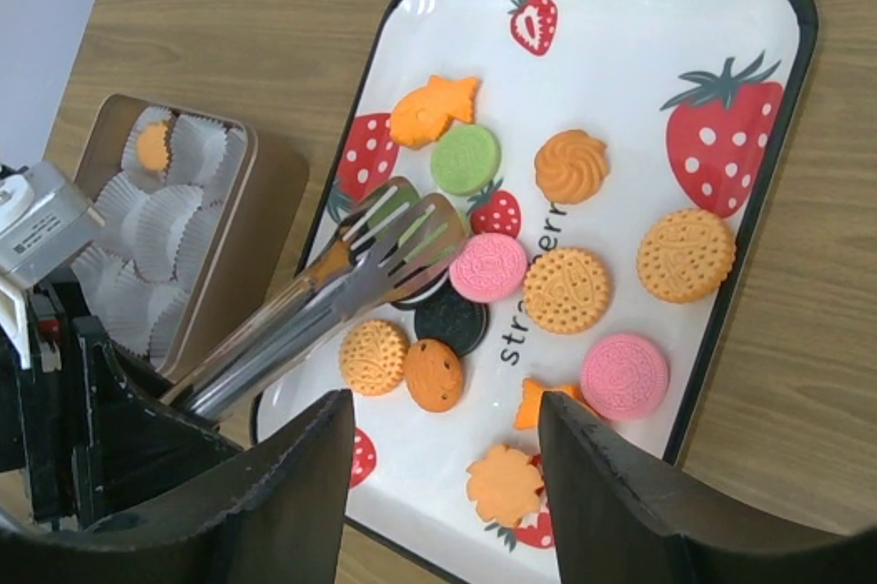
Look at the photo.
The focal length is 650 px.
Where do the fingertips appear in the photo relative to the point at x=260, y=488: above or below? above
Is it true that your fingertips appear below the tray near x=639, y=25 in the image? yes
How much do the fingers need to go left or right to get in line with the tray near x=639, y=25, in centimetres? right 11
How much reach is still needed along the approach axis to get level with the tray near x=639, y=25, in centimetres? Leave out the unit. 28
